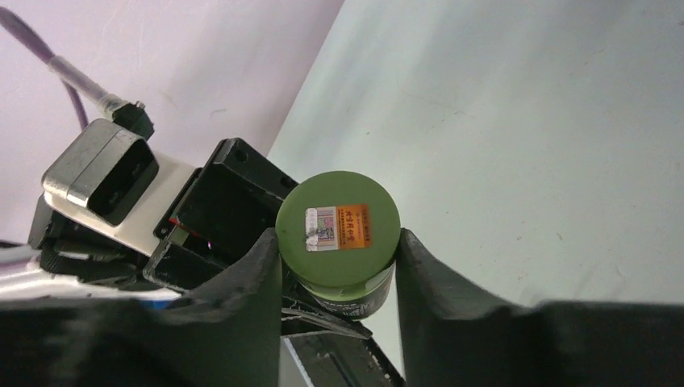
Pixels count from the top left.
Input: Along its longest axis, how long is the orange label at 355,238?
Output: 1.6 centimeters
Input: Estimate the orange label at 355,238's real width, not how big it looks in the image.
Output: 1.1 centimeters
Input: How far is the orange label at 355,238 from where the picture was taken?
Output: 12.1 centimeters
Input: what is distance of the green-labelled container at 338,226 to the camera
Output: 12.4 centimeters
